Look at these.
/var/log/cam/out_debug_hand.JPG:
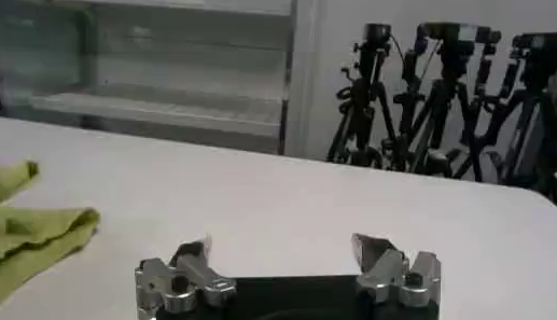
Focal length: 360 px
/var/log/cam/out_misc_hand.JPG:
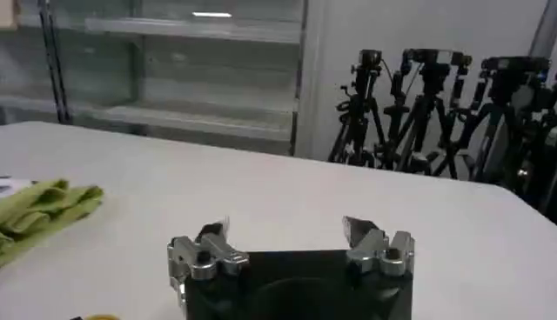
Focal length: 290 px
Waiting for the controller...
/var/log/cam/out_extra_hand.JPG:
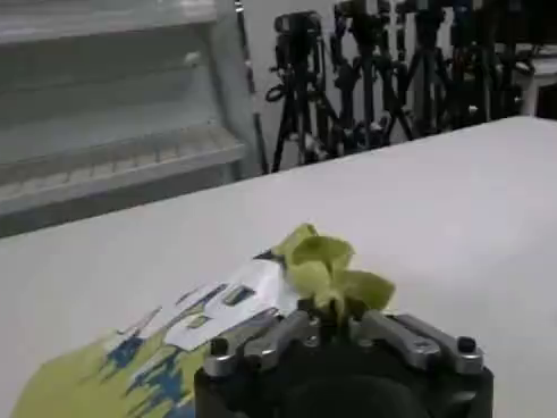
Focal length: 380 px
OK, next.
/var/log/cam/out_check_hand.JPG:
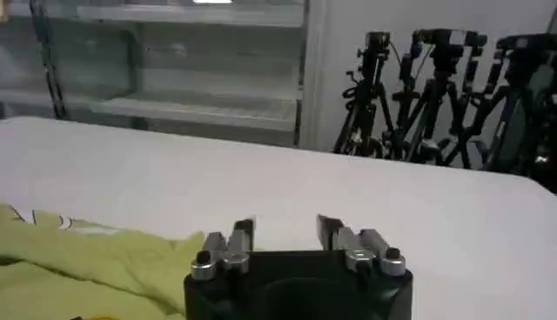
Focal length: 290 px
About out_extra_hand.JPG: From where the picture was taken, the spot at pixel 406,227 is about 41.6 centimeters away.
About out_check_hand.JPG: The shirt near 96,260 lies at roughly 28.4 centimeters from the camera.
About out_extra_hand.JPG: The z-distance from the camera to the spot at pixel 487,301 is 28.9 centimeters.
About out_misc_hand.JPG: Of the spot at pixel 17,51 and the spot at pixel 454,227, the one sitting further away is the spot at pixel 17,51.
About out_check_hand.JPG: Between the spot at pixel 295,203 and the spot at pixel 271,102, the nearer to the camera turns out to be the spot at pixel 295,203.
